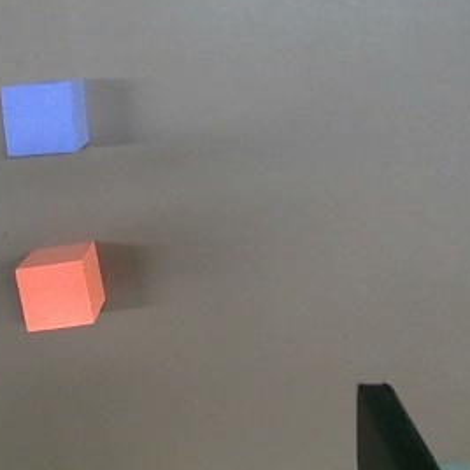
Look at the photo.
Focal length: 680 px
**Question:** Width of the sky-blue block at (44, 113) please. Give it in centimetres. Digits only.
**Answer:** 7.0

